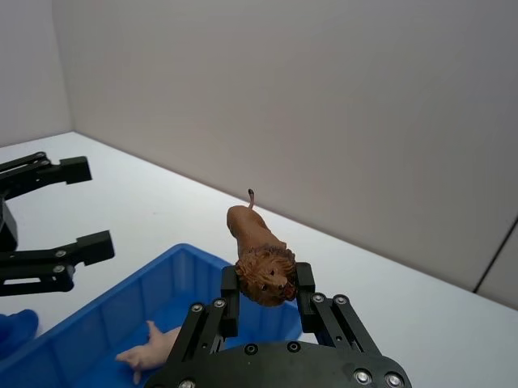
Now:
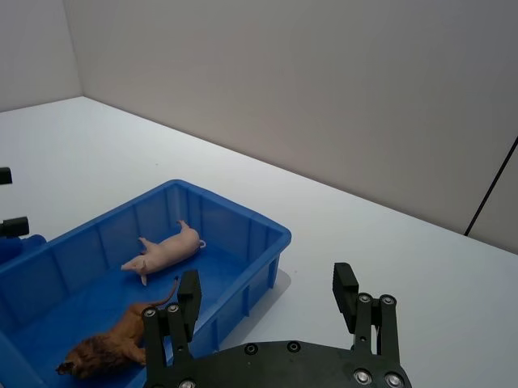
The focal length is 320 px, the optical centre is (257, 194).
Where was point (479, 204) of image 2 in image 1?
[489, 264]
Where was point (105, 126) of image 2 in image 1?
[99, 168]
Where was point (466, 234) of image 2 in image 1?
[475, 291]
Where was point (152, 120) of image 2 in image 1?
[147, 160]
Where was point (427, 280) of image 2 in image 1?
[445, 350]
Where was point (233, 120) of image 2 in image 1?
[234, 166]
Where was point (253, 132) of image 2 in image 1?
[255, 180]
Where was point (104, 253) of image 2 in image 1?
[107, 333]
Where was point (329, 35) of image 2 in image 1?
[337, 91]
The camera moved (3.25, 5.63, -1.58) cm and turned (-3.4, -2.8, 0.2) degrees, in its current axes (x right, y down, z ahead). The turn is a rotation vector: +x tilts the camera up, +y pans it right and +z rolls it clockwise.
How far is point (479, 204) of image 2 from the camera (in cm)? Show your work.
Same point in image 1: (489, 264)
Lens distortion: small
Without the rotation = (489, 264) rotated by (3.4, 2.8, -0.2) degrees = (511, 246)
Parallax in y = 246 − 204 = 42 px
Pixels from centre = 246 − 194 = 52 px
Depth = (focal length × move down − pixels from centre × move ahead) ÷ parallax = (320 × 5.63 − 52 × (-1.58)) ÷ 42 = (1801.6 − (-82.16)) ÷ 42 = 1883.76 ÷ 42 = 44.9 cm
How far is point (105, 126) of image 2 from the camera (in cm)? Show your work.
Same point in image 1: (99, 168)
Lens distortion: small
Without the rotation = (99, 168) rotated by (3.4, 2.8, -0.2) degrees = (117, 150)
Parallax in y = 150 − 126 = 24 px
Pixels from centre = 150 − 194 = -44 px
Depth = (focal length × move down − pixels from centre × move ahead) ÷ parallax = (320 × 5.63 − (-44) × (-1.58)) ÷ 24 = (1801.6 − 69.52) ÷ 24 = 1732.08 ÷ 24 = 72.2 cm
